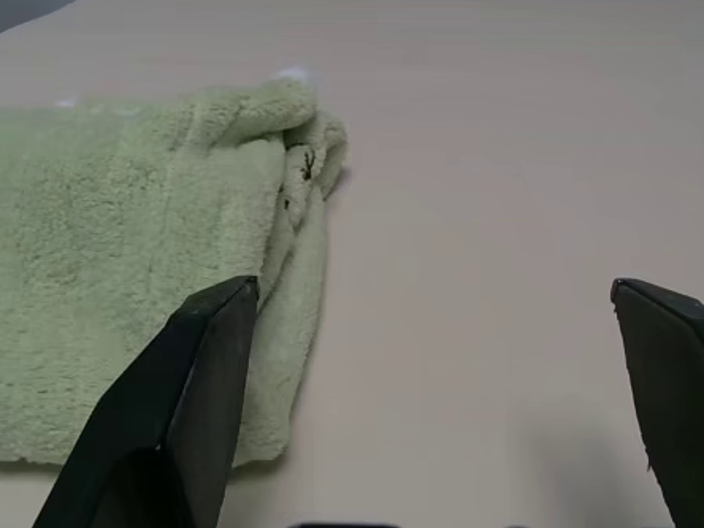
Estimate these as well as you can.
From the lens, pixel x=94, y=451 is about 75 millimetres away.
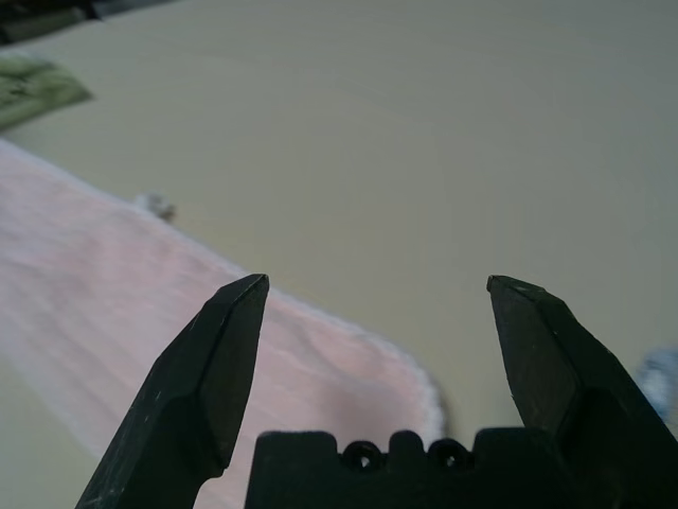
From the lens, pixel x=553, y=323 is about 89 millimetres away.
